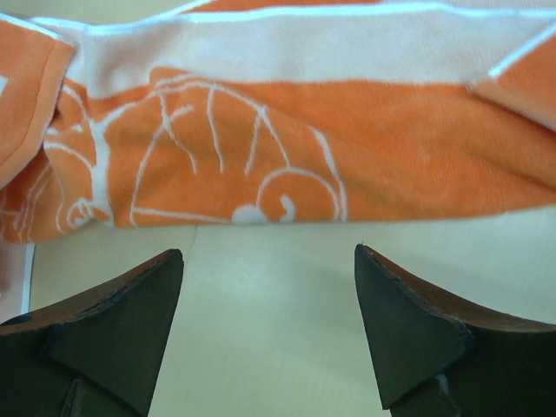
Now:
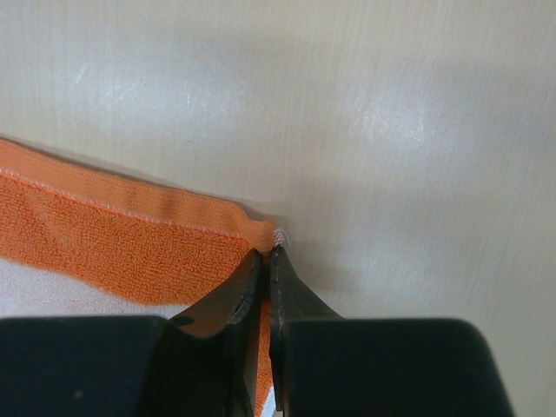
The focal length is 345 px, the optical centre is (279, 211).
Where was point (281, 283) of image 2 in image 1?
on the gripper
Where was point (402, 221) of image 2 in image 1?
out of view
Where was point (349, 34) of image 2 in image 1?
out of view
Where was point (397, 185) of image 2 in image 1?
out of view
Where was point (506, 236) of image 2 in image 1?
out of view
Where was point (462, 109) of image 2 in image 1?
out of view
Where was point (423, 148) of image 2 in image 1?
out of view
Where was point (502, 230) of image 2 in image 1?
out of view
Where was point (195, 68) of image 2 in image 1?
out of view
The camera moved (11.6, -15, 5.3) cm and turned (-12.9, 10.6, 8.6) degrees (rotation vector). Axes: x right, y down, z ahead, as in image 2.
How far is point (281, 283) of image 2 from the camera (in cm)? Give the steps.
Same point in image 1: it moves with the camera, so can't triangulate
Depth ≈ 10.1 cm
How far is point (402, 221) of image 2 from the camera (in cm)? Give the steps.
Same point in image 1: out of view, so can't triangulate
Depth ≈ 14.7 cm
